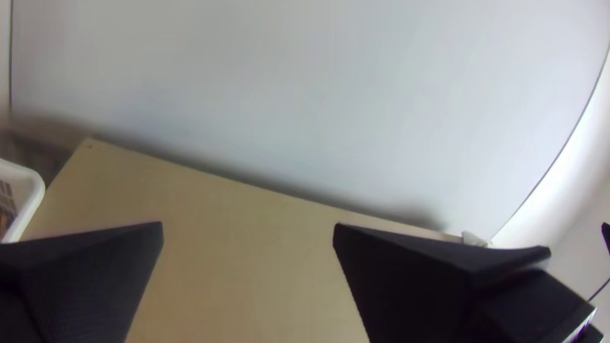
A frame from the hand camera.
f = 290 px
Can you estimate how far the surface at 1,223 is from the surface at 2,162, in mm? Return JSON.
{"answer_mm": 155}

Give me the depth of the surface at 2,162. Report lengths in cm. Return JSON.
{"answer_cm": 31.3}

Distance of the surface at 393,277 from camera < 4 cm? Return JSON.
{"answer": false}

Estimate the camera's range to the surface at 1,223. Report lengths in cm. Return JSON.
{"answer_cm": 34.8}

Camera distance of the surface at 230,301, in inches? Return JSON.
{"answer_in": 15.5}

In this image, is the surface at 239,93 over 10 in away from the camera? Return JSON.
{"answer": true}

